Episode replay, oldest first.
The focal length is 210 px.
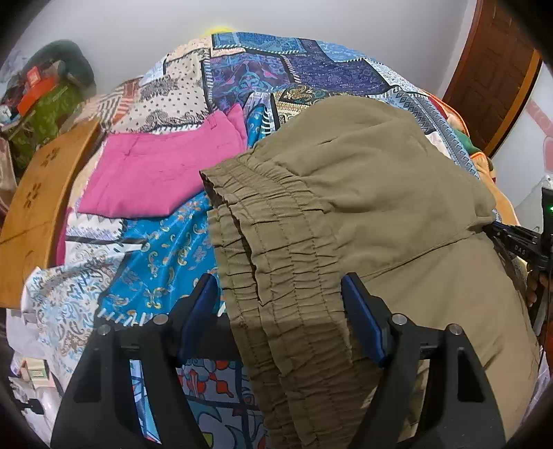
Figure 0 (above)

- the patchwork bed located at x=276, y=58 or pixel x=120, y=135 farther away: the patchwork bed located at x=276, y=58
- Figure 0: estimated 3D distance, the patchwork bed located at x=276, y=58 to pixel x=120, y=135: 15.8 inches
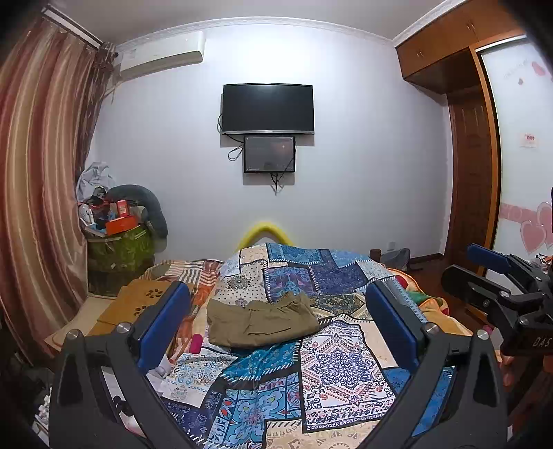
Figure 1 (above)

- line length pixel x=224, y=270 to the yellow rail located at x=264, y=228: 32.2 inches
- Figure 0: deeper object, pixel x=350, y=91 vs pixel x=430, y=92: pixel x=430, y=92
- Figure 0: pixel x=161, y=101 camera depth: 12.9 inches
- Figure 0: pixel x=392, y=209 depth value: 5.0 inches
